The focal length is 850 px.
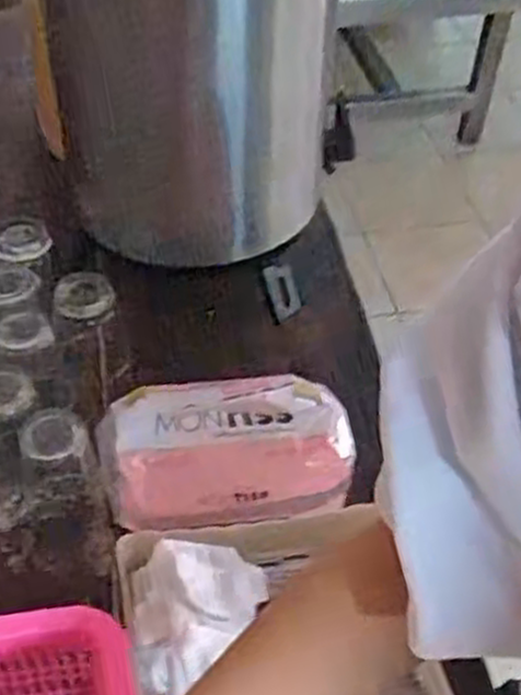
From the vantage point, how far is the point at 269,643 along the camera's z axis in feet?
1.22

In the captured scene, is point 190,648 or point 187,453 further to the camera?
point 187,453

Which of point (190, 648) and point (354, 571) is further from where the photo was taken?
point (190, 648)

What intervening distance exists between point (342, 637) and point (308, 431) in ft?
1.02

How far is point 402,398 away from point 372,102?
2133 millimetres

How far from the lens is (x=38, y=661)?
0.52 metres

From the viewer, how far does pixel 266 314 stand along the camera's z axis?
88.6 cm

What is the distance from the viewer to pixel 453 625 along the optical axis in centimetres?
32.9

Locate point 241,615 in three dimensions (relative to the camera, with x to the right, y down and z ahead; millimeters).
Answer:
(-14, 187, 573)

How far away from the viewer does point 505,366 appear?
0.32 metres

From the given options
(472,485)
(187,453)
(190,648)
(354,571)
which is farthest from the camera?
(187,453)

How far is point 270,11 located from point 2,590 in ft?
1.67

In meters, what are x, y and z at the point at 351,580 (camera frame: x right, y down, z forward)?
(0.041, 0.107, 0.382)

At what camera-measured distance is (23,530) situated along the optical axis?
687 mm

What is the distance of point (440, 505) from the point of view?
1.073ft

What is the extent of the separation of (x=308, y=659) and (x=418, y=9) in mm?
2157

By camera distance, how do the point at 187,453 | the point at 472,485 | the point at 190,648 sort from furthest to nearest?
the point at 187,453
the point at 190,648
the point at 472,485

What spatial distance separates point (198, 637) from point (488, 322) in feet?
1.07

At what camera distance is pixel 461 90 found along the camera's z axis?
8.338ft

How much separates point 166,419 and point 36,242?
10.55 inches

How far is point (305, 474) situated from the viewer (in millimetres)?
669

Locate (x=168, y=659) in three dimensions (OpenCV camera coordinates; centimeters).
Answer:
(-6.1, 20.7, 53.9)
